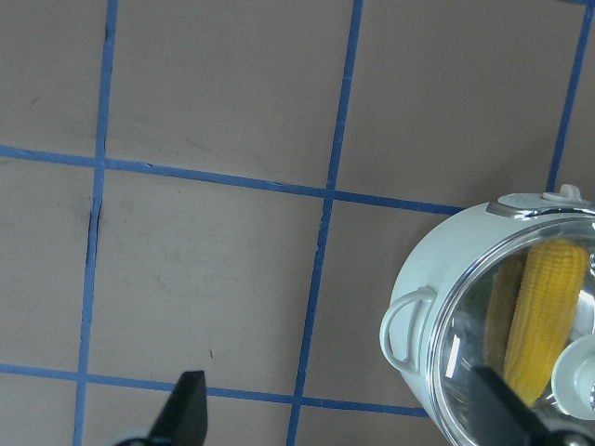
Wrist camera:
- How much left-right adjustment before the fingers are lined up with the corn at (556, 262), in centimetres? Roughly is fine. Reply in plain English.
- Should be 22 centimeters right.
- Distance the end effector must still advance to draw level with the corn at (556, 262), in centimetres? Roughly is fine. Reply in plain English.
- 23 centimeters more.
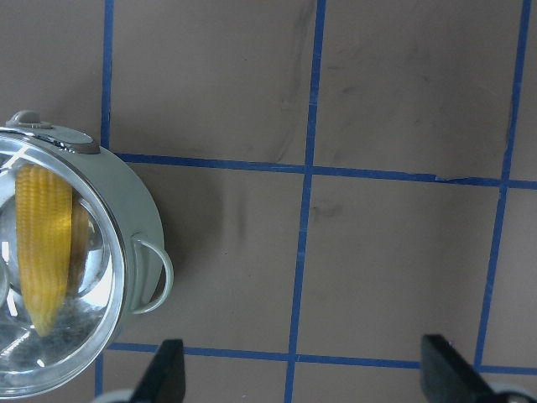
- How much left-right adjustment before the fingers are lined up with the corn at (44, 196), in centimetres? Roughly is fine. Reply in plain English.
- Should be 23 centimeters left.
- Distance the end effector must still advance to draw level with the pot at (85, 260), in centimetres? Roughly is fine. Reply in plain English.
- 25 centimeters more.
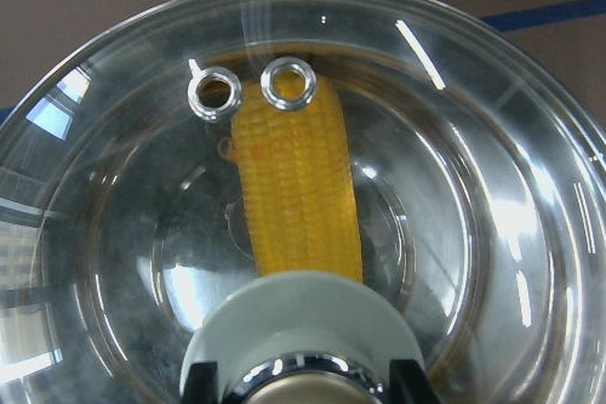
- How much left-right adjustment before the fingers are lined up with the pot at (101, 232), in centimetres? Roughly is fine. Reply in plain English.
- Should be 8 centimeters left.
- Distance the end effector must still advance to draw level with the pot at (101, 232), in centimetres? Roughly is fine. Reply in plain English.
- 8 centimeters more.
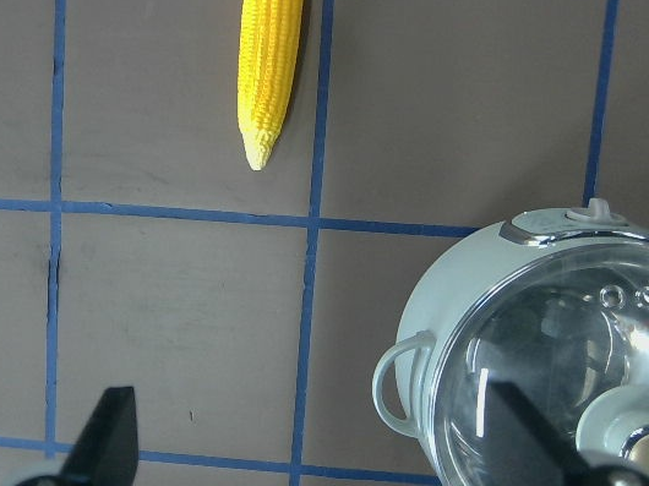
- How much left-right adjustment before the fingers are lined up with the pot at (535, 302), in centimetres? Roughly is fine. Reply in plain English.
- Should be 21 centimeters right.
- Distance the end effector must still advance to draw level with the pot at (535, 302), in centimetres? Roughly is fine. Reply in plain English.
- 29 centimeters more.
